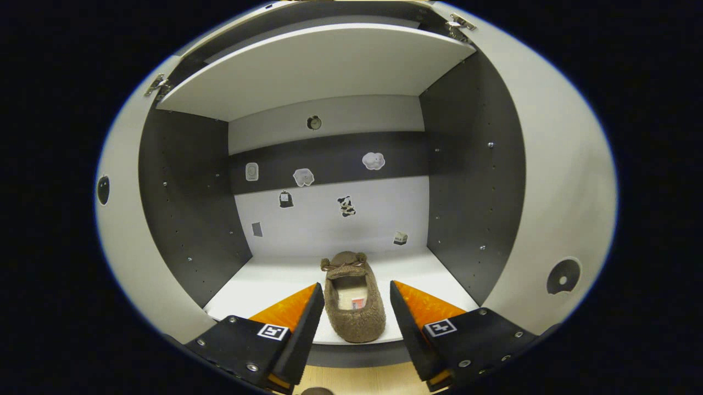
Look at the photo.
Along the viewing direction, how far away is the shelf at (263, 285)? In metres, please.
Approximately 0.319 m.

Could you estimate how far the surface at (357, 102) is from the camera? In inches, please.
Depth: 13.9 in.

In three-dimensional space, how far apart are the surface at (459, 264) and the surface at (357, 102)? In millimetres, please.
About 453 mm.

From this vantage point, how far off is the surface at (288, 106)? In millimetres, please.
The surface at (288, 106) sits about 350 mm away.

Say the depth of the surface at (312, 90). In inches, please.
Approximately 11.8 in.

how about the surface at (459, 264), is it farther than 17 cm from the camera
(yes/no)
yes

